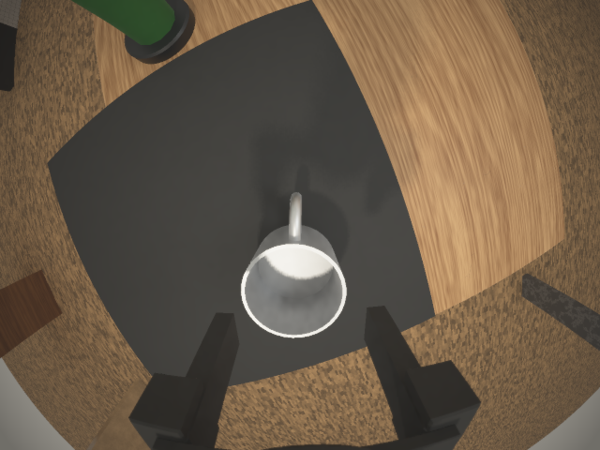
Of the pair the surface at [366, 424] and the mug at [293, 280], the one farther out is the surface at [366, 424].
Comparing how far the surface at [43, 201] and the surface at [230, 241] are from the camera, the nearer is the surface at [230, 241].
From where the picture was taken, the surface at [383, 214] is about 27.3 cm away.
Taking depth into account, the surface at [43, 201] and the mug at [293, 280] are 189.2 cm apart.
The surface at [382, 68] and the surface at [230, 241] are 25.2 cm apart.
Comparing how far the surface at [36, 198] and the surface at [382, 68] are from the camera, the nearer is the surface at [382, 68].
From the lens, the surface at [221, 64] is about 24.1 cm away.
